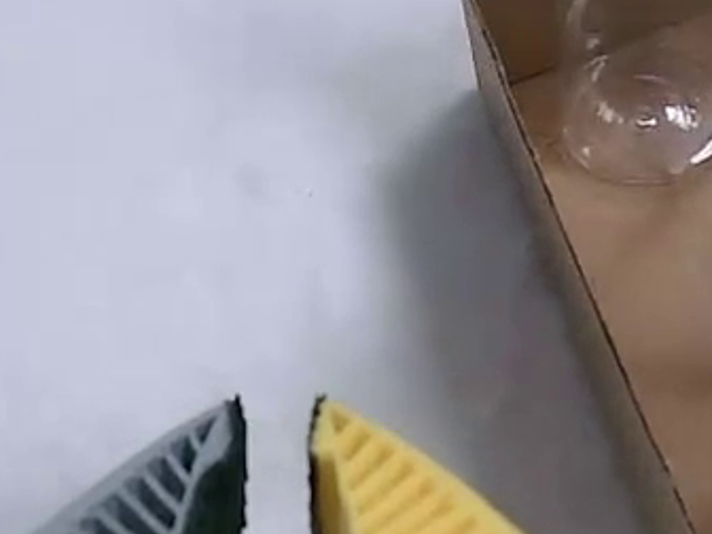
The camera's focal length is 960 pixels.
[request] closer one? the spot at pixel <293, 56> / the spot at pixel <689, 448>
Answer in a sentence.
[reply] The spot at pixel <689, 448> is the nearer one.
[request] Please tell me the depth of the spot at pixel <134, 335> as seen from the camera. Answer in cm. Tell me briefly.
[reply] About 21.5 cm.
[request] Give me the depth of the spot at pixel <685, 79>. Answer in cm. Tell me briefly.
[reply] Depth: 20.9 cm.
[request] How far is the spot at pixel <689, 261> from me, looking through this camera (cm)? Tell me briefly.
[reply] Somewhere near 20.9 cm.
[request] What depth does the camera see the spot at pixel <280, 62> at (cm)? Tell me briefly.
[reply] Looks like 23.8 cm.
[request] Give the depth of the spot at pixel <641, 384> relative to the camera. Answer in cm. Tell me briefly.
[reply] Maybe 20.1 cm.
